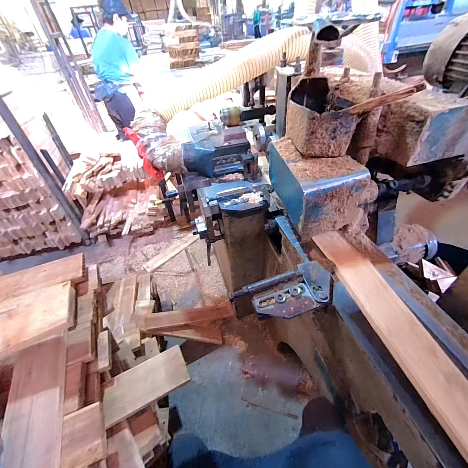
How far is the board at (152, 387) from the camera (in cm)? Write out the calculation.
Edge pixels: (102, 408), (184, 361)
Physical span ~ 19.6 cm
Apparent span = sqrt((184 - 102)**2 + (408 - 361)**2) = 95 px
Focal length ~ 240 px
Depth = focal length * physical span / apparent span = 240 * 19.6 / 95 = 49.5 cm
